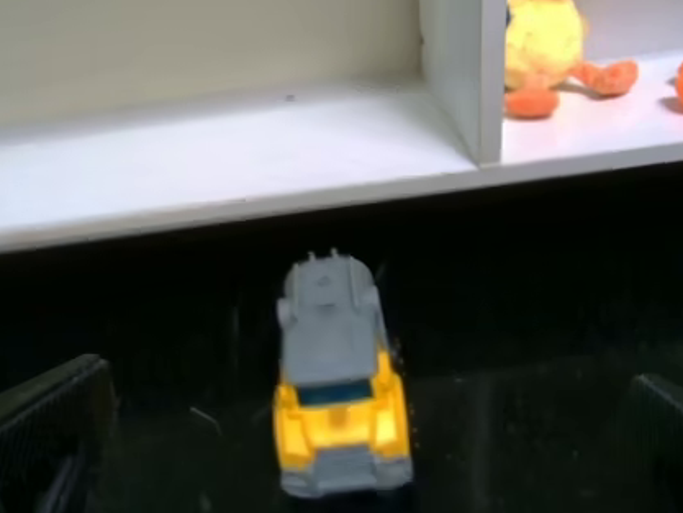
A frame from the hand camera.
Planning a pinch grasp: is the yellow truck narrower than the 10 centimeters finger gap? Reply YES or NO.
YES
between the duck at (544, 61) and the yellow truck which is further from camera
the duck
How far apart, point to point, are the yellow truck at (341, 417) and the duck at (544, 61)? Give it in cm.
roughly 25.7 centimeters
